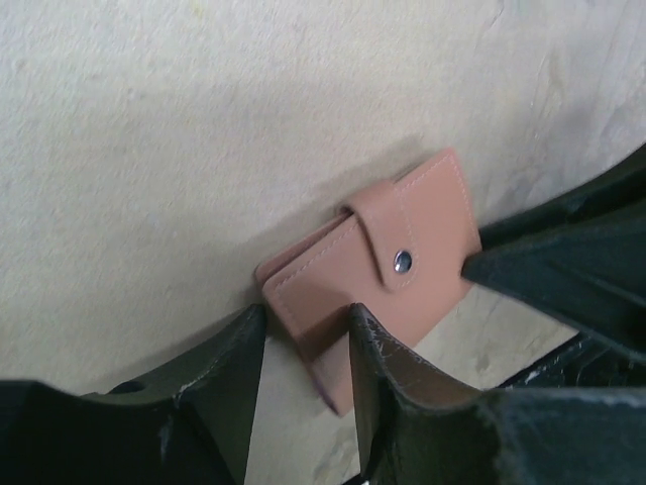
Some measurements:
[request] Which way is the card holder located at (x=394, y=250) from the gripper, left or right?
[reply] Right
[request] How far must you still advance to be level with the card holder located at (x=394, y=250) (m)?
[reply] 0.021 m
